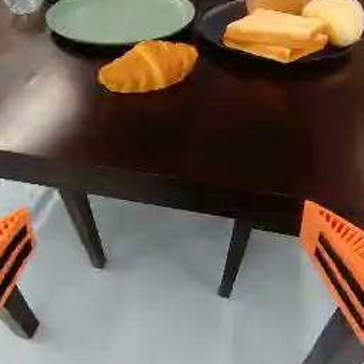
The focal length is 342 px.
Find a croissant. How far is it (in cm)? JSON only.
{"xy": [147, 66], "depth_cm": 42.1}
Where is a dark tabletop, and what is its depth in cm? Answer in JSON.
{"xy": [30, 119], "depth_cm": 39.2}
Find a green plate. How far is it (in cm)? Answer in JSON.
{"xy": [122, 17], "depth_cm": 60.5}
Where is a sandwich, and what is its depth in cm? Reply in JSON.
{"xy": [277, 34], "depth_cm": 45.0}
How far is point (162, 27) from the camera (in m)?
0.572
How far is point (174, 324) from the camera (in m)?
0.887
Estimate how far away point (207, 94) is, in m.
0.429
